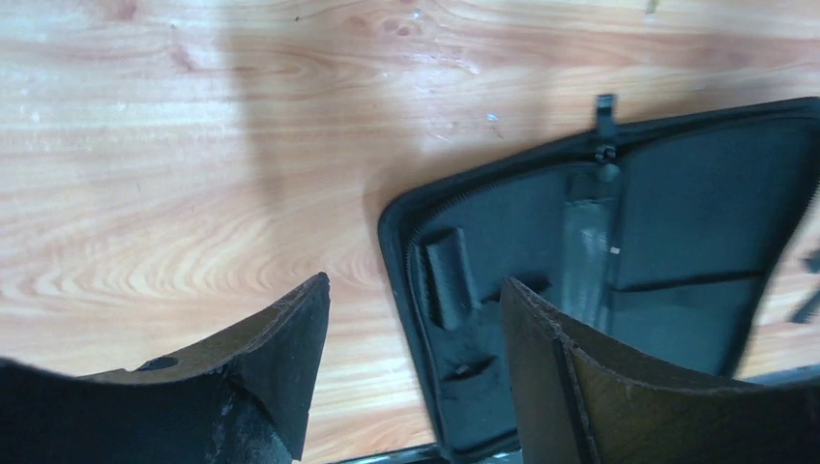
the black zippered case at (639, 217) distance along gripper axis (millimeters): 62
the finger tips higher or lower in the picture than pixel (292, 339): higher
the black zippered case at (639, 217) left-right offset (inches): 4.5 to the right
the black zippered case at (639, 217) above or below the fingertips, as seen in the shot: above
